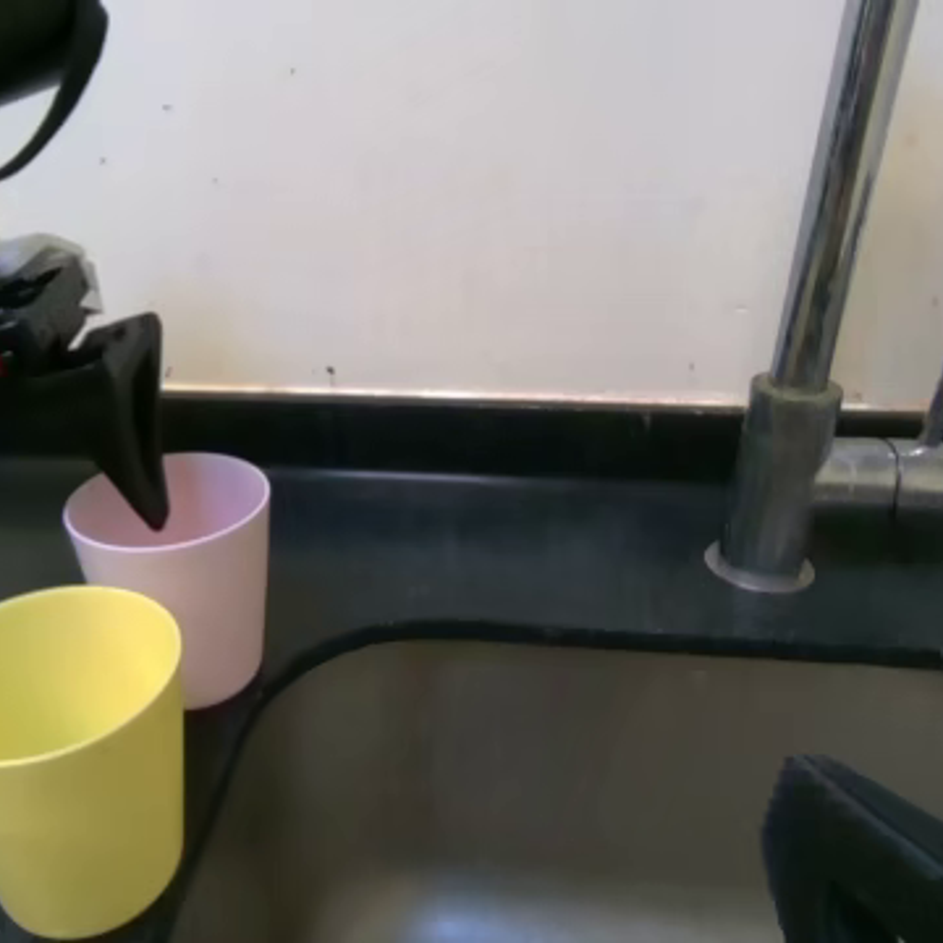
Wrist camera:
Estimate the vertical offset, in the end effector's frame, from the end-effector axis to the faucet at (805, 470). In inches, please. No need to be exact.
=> 4 in down
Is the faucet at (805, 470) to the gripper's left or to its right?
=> right
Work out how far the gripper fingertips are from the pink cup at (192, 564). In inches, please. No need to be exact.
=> ~8 in
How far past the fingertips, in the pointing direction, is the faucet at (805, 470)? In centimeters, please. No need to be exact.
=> ~27 cm
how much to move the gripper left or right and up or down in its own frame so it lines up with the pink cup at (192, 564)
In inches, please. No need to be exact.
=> 2 in to the left, 4 in down
